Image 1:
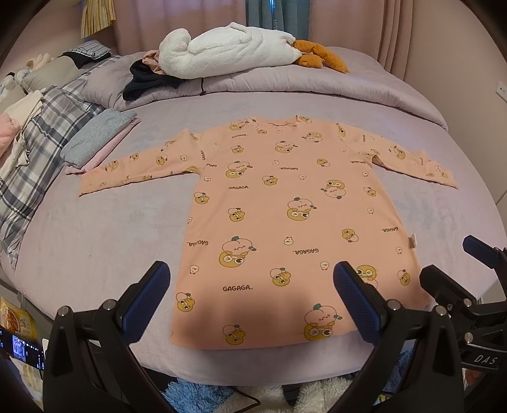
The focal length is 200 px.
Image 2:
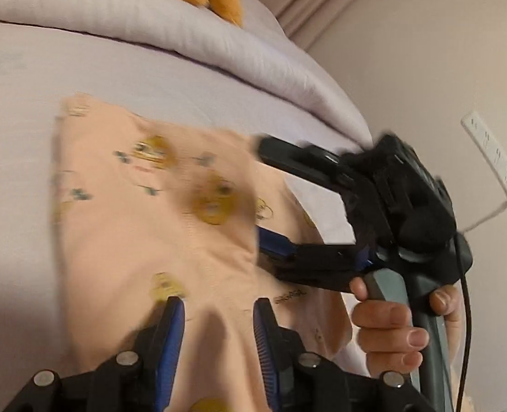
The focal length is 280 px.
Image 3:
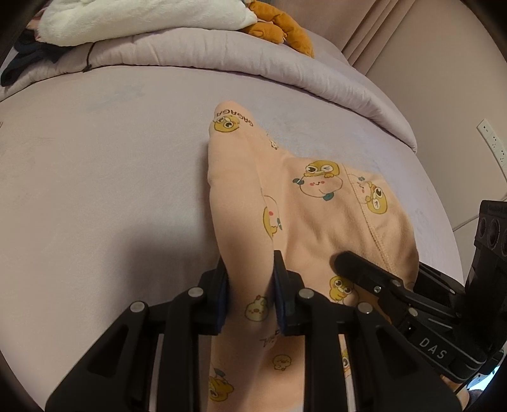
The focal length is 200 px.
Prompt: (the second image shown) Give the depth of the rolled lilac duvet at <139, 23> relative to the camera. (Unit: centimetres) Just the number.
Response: 31.1

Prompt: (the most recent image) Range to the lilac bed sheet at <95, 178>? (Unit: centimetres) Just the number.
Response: 14.0

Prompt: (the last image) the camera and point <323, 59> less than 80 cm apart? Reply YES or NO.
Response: YES

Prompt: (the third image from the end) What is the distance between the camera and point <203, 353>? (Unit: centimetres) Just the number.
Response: 17.5

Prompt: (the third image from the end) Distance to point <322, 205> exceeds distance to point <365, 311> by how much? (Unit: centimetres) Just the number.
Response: 22.9

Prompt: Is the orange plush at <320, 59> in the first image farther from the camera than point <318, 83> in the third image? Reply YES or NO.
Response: YES

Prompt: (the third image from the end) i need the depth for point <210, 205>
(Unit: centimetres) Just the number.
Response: 30.3

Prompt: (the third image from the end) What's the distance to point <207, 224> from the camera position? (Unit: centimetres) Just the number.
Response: 28.3

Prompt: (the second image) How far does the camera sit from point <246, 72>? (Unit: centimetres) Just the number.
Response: 46.3

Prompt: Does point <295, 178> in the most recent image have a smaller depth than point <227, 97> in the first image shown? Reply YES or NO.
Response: YES

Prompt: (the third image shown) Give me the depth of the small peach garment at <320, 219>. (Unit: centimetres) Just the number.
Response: 14.3

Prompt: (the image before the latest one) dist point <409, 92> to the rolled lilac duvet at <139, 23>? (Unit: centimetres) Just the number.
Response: 122.1

